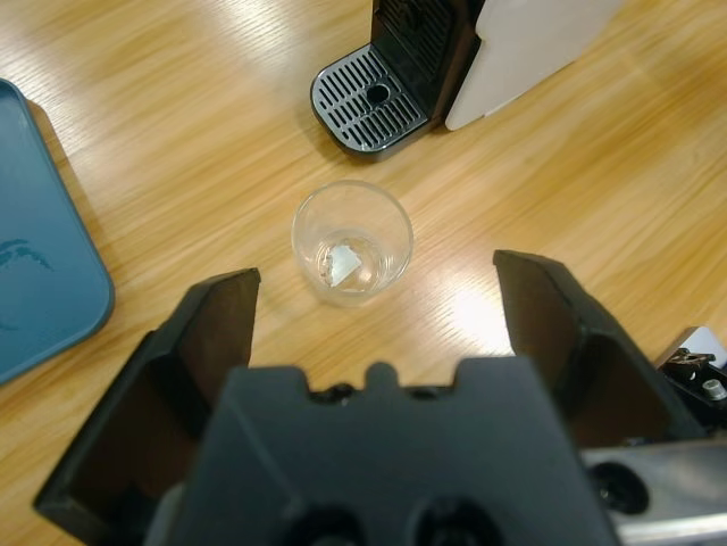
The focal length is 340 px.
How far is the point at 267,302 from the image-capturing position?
268 mm

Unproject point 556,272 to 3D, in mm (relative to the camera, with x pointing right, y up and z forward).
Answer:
(50, 6, 92)

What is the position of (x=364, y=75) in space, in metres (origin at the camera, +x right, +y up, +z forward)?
(-0.006, 0.179, 0.276)

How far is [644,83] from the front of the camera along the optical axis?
0.337 m

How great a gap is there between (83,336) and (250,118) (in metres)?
0.213

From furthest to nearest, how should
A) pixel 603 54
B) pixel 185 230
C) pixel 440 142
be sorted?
pixel 603 54
pixel 440 142
pixel 185 230

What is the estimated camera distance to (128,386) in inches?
2.63

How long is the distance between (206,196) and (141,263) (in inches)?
2.85

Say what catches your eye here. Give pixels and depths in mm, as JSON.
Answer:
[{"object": "tumbler", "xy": [353, 241], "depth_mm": 281}]

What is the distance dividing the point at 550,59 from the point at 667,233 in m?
0.193

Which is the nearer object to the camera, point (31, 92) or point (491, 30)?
point (491, 30)

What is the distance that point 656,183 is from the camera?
32.1 cm

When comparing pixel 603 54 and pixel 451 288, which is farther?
pixel 603 54

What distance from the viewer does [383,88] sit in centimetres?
27.6

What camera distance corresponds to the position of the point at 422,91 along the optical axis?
0.263 m

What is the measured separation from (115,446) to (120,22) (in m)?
0.389

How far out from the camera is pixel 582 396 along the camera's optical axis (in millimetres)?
82

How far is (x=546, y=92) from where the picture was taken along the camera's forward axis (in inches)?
12.68
